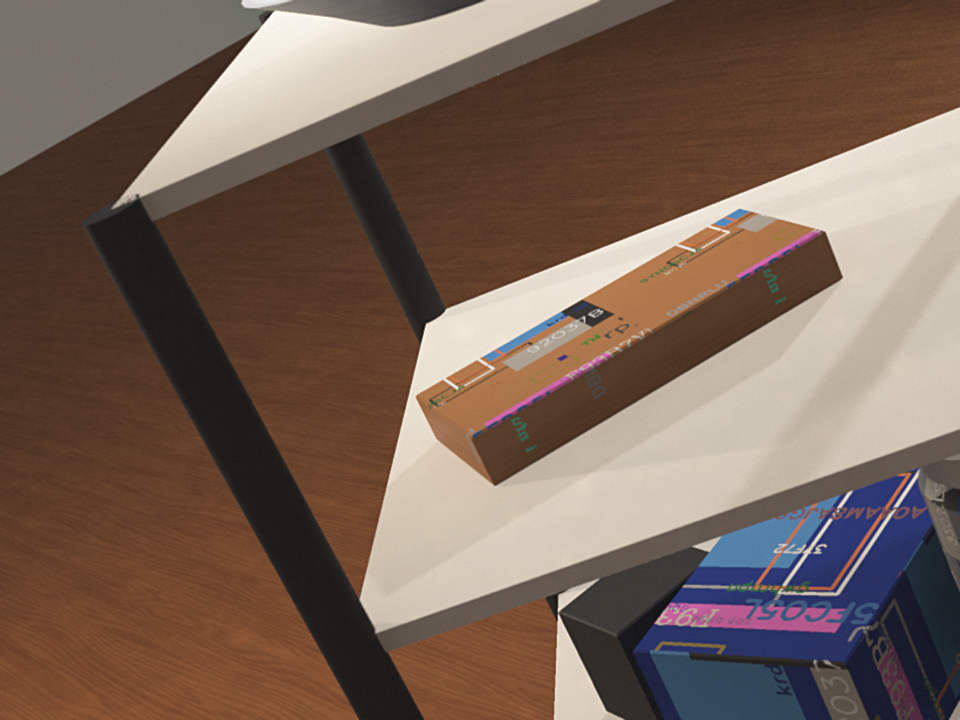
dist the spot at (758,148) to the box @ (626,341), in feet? 5.8 feet.
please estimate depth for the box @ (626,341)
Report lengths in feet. 1.9 feet.
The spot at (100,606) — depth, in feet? 6.1 feet.
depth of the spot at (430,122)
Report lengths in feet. 10.7 feet.
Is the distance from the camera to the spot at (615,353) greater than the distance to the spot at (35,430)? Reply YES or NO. NO.
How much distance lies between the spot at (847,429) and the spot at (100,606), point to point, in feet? 4.8 feet.
